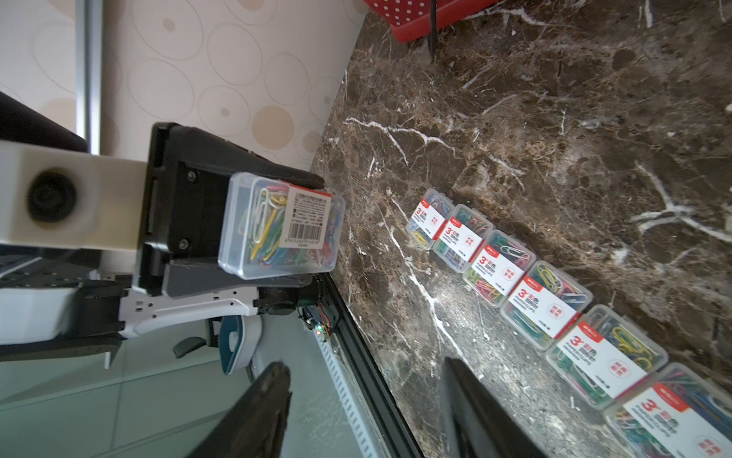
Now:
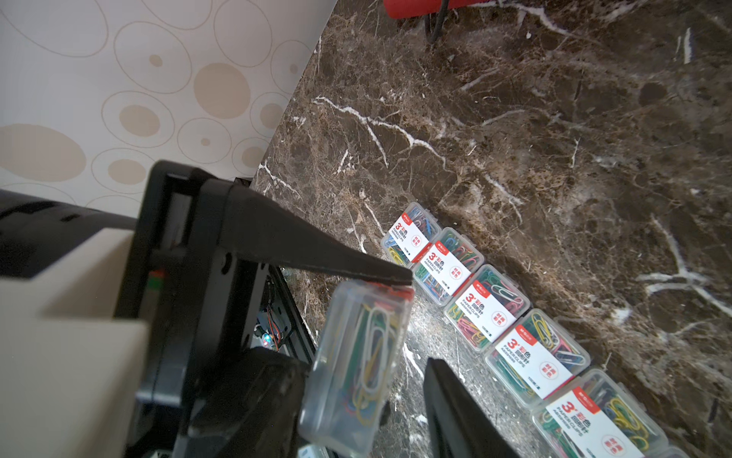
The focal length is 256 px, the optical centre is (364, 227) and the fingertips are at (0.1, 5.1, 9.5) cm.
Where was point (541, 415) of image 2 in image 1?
[556, 356]
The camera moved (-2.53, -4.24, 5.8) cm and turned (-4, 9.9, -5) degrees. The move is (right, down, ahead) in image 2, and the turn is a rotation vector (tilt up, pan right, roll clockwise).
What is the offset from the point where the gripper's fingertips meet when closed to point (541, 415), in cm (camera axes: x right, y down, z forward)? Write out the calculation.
Match in image 1: (556, 356)
Lens distortion: small
With the camera's turn undone = (556, 356) rotated by (4, -9.9, 5) degrees = (480, 335)
Shift in y = 335 - 415 = -80 px
Pixels from centre = 335 - 227 = 108 px
Depth = (focal length * move down - pixels from centre * move ahead) / shift = (256 * (-4.24) - 108 * 5.8) / (-80) = (-1085.44 - 626.4) / (-80) = -1711.84 / (-80) = 21.4 cm
Right of the camera ~ 14.7 cm
Down from the camera ~ 14.7 cm
From the fingertips = (right, down, depth) - fingertips = (14.7, 14.7, 21.4) - (0.1, 5.1, 9.5) = (14.6, 9.6, 11.9) cm
Would the fingertips close on that exact spot? no
